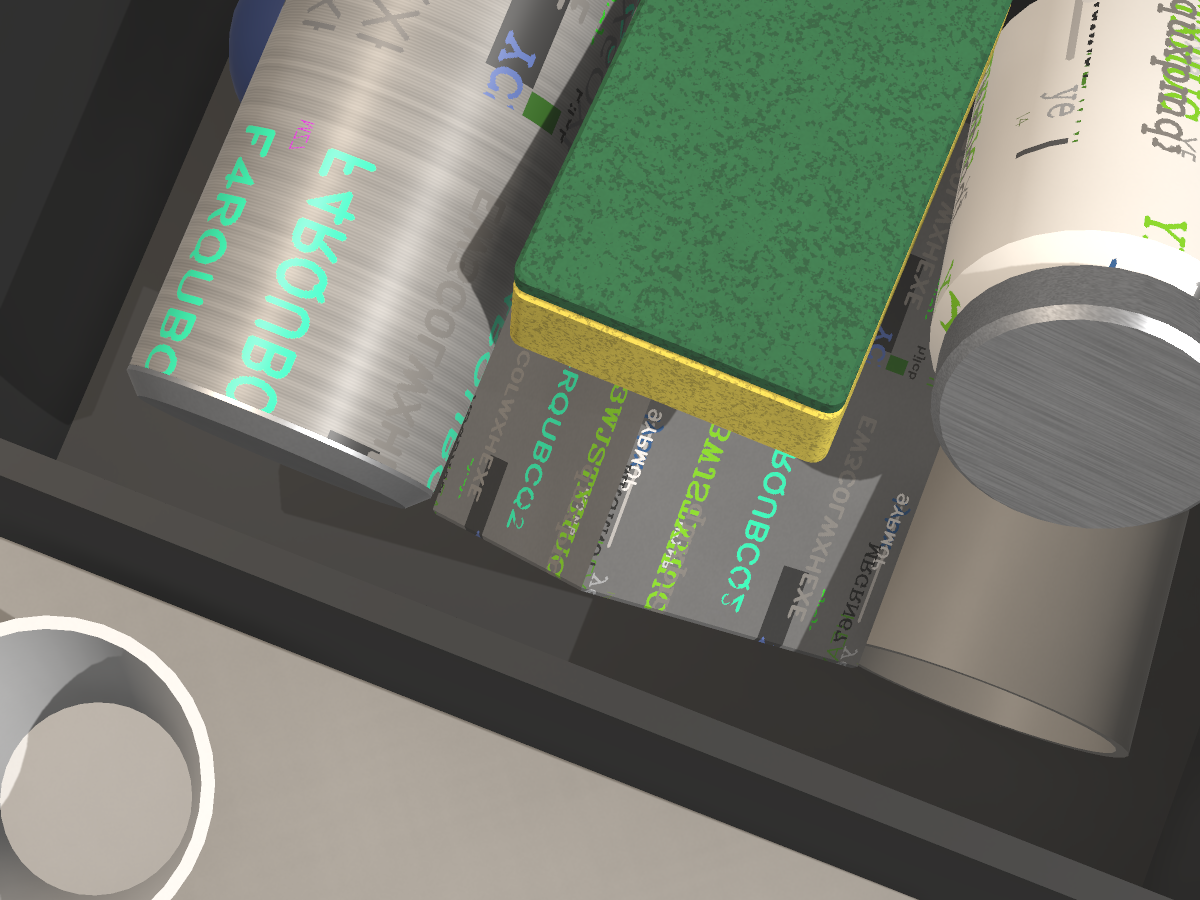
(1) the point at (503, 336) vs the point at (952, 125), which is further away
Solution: the point at (503, 336)
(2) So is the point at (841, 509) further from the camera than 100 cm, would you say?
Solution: no
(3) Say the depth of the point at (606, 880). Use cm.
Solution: around 71.4 cm
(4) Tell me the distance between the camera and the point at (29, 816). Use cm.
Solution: around 71.1 cm
